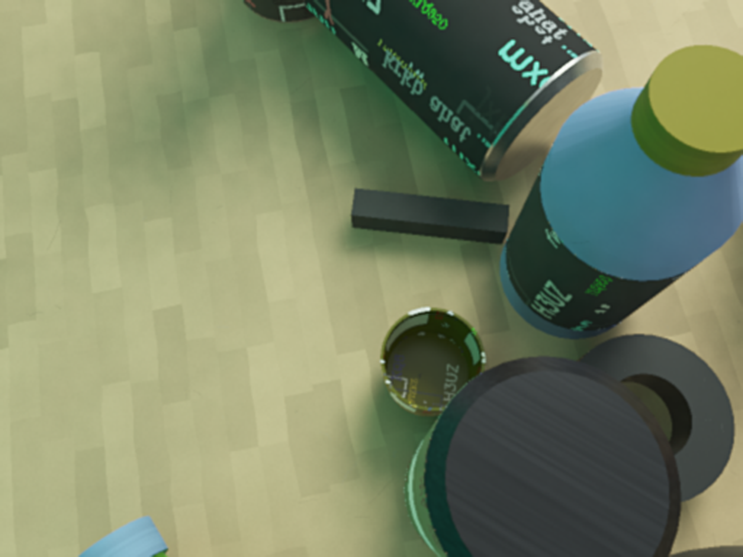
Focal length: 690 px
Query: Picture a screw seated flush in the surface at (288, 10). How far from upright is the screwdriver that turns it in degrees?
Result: 90 degrees
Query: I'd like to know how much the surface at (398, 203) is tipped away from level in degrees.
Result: 0 degrees
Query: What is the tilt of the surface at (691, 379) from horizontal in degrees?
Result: 0 degrees
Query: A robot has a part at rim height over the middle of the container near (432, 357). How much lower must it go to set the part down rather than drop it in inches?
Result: 1 in
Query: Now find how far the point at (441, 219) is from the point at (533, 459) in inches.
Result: 6 in
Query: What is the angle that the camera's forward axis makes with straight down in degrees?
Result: 18 degrees
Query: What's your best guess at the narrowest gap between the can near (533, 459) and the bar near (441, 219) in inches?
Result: 3 in
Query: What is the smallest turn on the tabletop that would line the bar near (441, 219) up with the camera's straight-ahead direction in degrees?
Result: 81 degrees
